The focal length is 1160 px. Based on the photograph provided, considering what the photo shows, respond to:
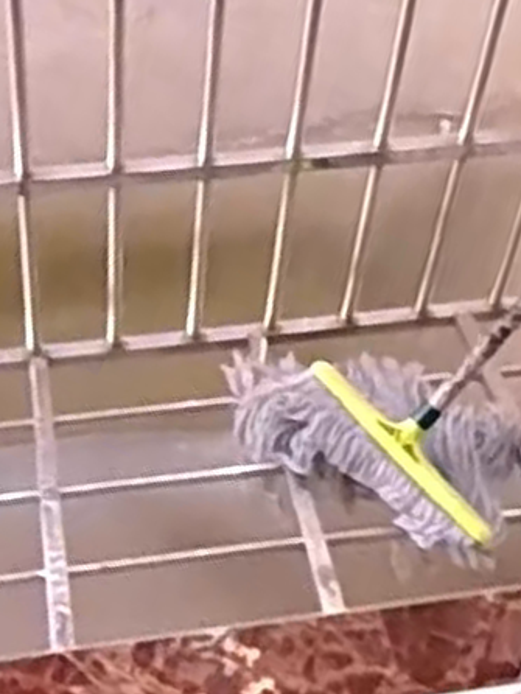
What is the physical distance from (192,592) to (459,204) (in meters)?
0.649

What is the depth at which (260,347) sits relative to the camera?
175.7cm

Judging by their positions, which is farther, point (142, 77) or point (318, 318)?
point (142, 77)

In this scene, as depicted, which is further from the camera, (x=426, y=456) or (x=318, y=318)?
(x=318, y=318)

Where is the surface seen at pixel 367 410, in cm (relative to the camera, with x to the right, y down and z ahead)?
(13.6, 7.7, 153.8)

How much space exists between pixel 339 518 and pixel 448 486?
0.216 metres

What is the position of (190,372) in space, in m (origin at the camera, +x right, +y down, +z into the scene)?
(-0.107, 0.037, 1.784)

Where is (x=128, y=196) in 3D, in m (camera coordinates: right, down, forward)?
(-0.176, -0.199, 1.526)

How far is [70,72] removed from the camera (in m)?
2.103

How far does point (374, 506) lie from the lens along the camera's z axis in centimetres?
170.3

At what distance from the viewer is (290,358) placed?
1774 mm

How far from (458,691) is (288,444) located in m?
0.406

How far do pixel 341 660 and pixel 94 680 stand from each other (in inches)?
10.51

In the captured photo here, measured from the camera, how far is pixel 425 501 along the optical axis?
149.9 cm

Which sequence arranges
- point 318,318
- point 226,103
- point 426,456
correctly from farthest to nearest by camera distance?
point 226,103 > point 318,318 > point 426,456

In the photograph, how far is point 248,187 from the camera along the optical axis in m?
1.562

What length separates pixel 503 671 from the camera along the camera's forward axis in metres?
1.377

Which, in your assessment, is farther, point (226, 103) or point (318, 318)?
point (226, 103)

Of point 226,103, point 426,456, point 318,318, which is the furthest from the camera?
point 226,103

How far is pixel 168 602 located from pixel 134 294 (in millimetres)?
440

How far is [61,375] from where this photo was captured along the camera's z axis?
173.0 centimetres

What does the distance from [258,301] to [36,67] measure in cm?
68.9

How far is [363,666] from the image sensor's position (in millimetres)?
1316
